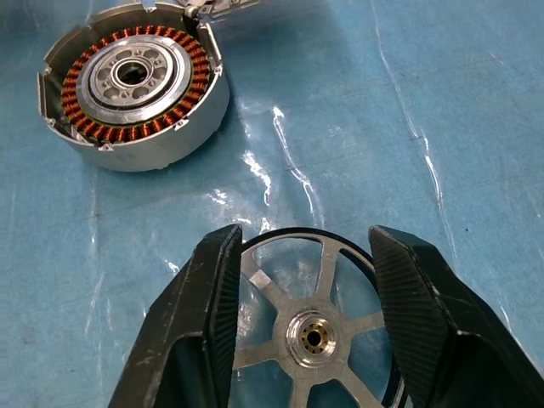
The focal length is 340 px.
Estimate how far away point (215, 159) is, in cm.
17.9
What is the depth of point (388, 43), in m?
0.207
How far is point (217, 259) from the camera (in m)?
0.077
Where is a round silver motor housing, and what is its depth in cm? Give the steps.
Position in the image: (154, 152)
Opposite edges: (39, 110), (223, 68)
Size in pixels = √((223 - 39)² + (110 - 68)²) = 189 px
True size ≈ 9.1 cm
Distance from the camera = focal length × true size / size in pixels = 340 × 9.1 / 189 = 16.4 cm
